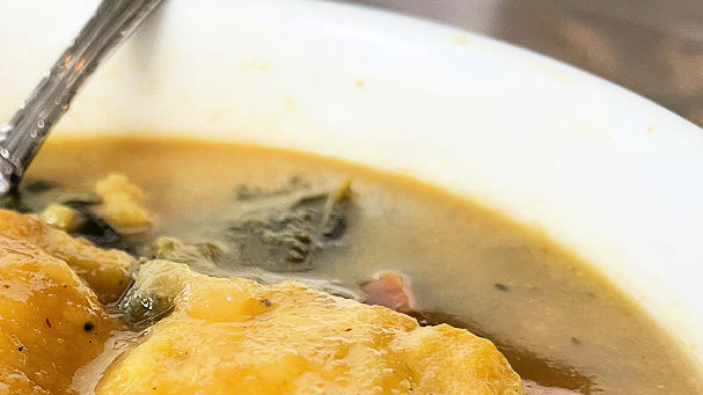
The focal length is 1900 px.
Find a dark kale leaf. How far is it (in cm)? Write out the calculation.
Position in the image: (287, 225)
Endpoints: (227, 241), (346, 206)
Span in the image = √((346 - 227)² + (241 - 206)²) = 124 px
Actual span ≈ 1.5 cm
Depth = focal length · actual span / span in the image = 1900 · 1.5 / 124 = 23.0 cm
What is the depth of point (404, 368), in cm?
17.9
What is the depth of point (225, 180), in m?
0.244
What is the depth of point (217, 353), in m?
0.178
